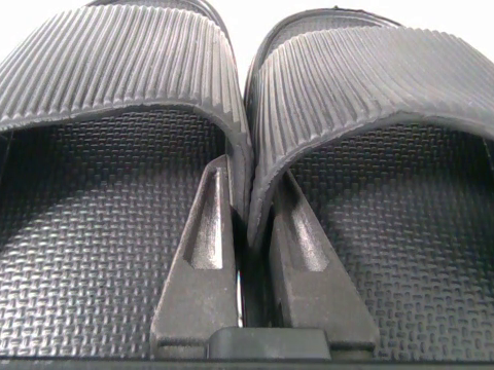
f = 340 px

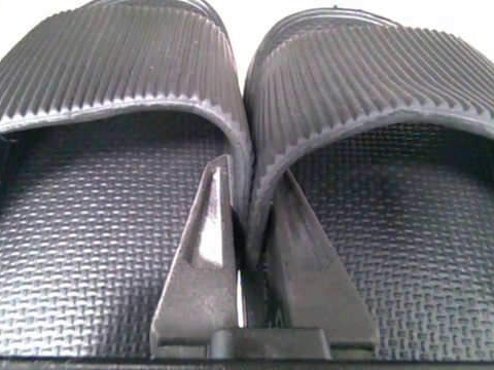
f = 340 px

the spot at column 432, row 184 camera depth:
132 mm
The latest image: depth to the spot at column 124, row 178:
124 mm
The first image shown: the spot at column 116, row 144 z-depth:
121 mm
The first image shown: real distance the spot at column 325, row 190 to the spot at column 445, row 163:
49 mm
